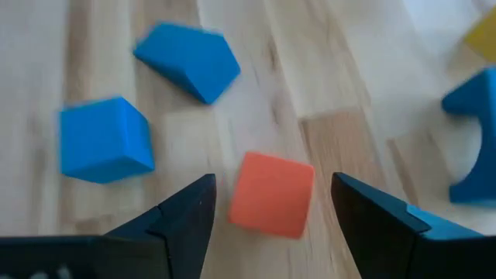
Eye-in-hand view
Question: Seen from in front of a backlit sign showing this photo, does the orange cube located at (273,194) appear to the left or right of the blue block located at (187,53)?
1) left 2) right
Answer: 2)

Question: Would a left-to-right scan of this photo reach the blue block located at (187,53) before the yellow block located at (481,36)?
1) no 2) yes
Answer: 2)

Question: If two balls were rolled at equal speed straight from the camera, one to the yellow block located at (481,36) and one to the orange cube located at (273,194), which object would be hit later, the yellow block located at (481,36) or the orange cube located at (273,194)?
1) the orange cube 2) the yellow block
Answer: 2)

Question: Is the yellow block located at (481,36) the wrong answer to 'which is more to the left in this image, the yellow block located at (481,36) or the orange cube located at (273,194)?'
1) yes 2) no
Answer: 1)

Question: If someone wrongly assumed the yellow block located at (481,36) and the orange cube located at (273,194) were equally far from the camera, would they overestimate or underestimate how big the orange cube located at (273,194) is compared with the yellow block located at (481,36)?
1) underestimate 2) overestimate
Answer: 2)

